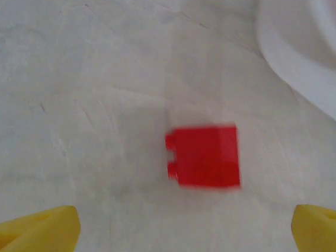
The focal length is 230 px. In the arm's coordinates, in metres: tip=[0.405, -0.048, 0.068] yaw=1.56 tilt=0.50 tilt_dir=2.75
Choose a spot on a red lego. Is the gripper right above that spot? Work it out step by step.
Red lego: at (204, 156)
Spot straight below the gripper: (168, 189)
Gap right in the image ≈ 0.014 m
Gap up in the image ≈ 0.022 m
Image right, in the arm's axes = (cos(yaw), sin(yaw)) = (cos(1.56), sin(1.56)) = (0.011, 1.000)
Image up, in the arm's axes = (-sin(yaw), cos(yaw)) = (-1.000, 0.011)
Move = gap right × image right + gap up × image up = 0.014 × (0.011, 1.000) + 0.022 × (-1.000, 0.011) = (-0.022, 0.014) m
New position = tip + move = (0.405, -0.048) + (-0.022, 0.014) = (0.383, -0.034) m
Length of the move = √((-0.022)² + 0.014²) = 0.026 m
Lined up (within 0.02 m)? 0.026 ≥ 0.02, so no
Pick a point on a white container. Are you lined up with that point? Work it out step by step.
White container: at (305, 76)
Spot straight below the gripper: (168, 189)
Gap right in the image ≈ 0.086 m
Gap up in the image ≈ 0.069 m
Image right, in the arm's axes = (cos(yaw), sin(yaw)) = (cos(1.56), sin(1.56)) = (0.011, 1.000)
Image up, in the arm's axes = (-sin(yaw), cos(yaw)) = (-1.000, 0.011)
Move = gap right × image right + gap up × image up = 0.086 × (0.011, 1.000) + 0.069 × (-1.000, 0.011) = (-0.068, 0.087) m
New position = tip + move = (0.405, -0.048) + (-0.068, 0.087) = (0.337, 0.039) m
Length of the move = √((-0.068)² + 0.087²) = 0.110 m
Lined up (within 0.02 m)? 0.110 ≥ 0.02, so no
